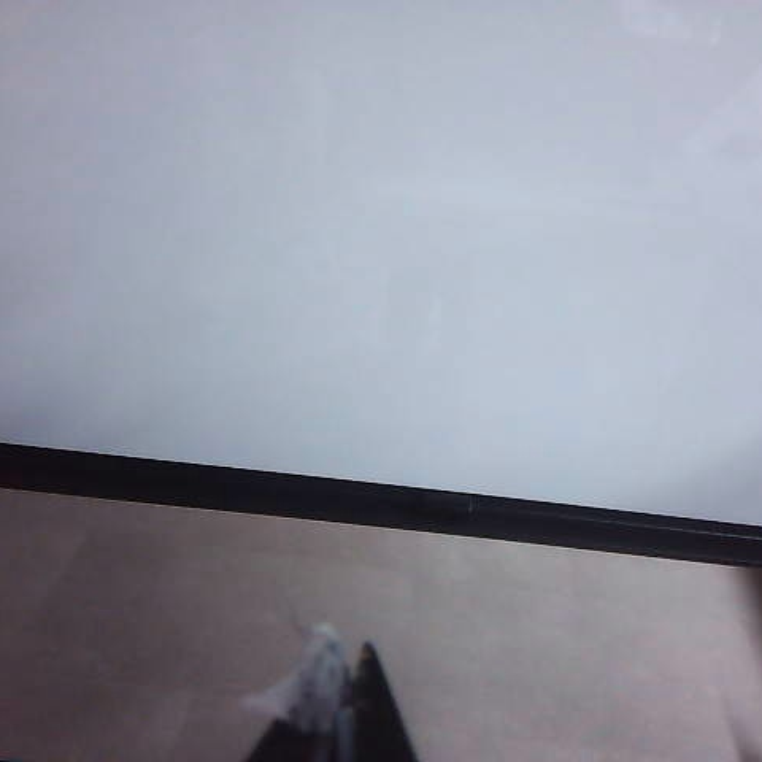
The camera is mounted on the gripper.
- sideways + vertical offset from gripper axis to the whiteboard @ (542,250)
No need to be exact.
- Shift 0.07 metres right and 0.05 metres down.
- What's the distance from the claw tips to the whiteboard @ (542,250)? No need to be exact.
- I'd put it at 0.33 metres.
